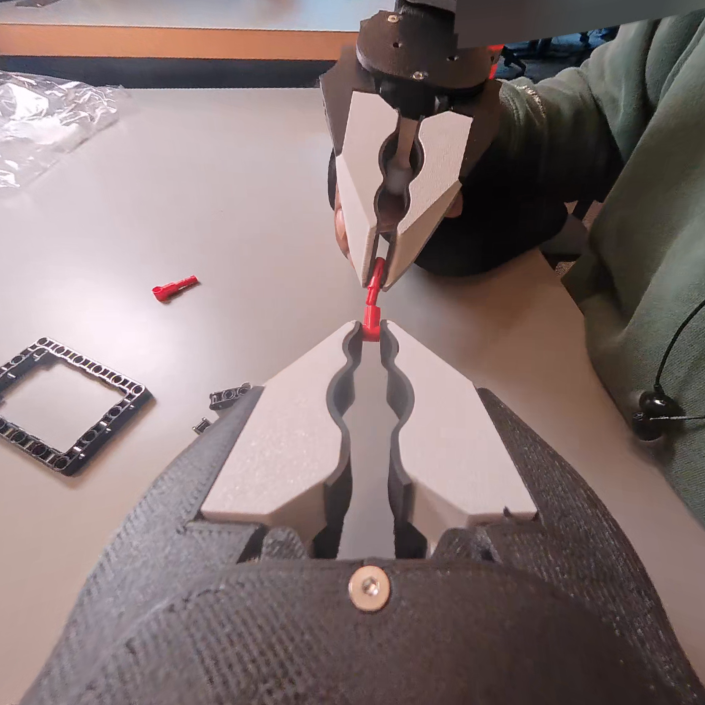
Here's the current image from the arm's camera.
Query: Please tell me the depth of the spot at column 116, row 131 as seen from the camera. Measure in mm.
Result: 435 mm.
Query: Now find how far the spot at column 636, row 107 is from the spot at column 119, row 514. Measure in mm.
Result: 441 mm.
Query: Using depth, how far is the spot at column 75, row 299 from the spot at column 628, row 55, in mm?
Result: 455 mm.
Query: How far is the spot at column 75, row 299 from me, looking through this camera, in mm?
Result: 262 mm.
